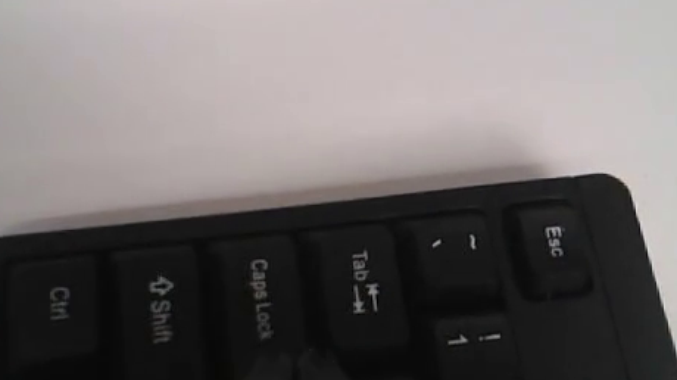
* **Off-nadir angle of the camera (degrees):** 23 deg
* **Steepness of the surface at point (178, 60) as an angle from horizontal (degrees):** 0 deg
